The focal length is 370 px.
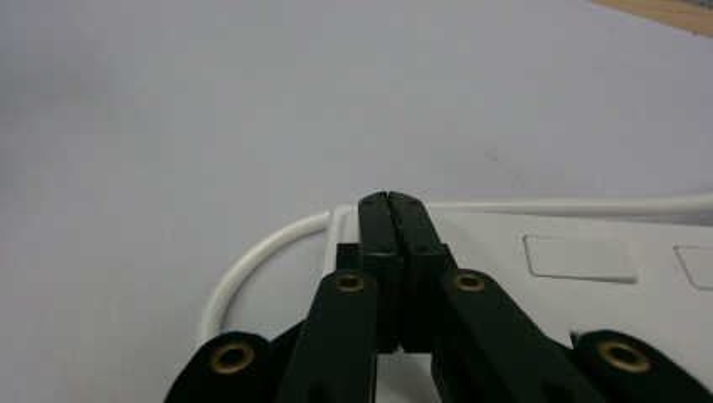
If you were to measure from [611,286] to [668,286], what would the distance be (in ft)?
0.05

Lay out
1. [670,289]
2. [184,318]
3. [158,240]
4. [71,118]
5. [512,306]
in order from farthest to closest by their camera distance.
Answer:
[71,118] → [158,240] → [184,318] → [670,289] → [512,306]

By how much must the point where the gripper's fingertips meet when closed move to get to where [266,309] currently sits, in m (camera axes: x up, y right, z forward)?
(-0.031, -0.040, 0.014)

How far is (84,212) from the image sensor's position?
0.16 metres

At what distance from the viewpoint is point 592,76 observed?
0.664 feet

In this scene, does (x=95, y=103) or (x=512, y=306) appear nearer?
(x=512, y=306)

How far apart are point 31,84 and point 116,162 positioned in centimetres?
10.4

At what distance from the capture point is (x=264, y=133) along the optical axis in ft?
0.60

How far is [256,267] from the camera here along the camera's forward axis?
137mm

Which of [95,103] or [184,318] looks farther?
[95,103]

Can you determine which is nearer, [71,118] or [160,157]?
[160,157]

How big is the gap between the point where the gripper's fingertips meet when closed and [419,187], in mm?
51

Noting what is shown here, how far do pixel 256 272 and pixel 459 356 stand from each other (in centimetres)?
9.1

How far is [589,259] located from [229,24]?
0.26 metres

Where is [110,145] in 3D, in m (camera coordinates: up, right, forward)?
(0.028, -0.124, 0.184)

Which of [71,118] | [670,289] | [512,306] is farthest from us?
[71,118]

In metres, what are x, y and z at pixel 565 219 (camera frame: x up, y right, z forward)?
(-0.006, 0.066, 0.115)

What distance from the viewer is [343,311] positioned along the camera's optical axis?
6.2 centimetres

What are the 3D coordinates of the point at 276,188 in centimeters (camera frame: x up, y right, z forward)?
(0.5, -3.5, 16.1)

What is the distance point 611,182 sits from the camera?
0.511 feet

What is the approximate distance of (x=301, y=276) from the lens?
134mm

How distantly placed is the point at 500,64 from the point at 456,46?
30mm

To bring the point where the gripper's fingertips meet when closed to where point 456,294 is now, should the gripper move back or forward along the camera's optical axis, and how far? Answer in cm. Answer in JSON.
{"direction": "back", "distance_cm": 4.7}

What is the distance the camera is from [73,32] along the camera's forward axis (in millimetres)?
256

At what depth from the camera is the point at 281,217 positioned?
5.98 inches

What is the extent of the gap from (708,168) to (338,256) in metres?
0.18

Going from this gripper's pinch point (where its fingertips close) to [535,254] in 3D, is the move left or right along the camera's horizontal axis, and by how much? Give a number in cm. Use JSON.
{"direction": "right", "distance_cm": 4.4}
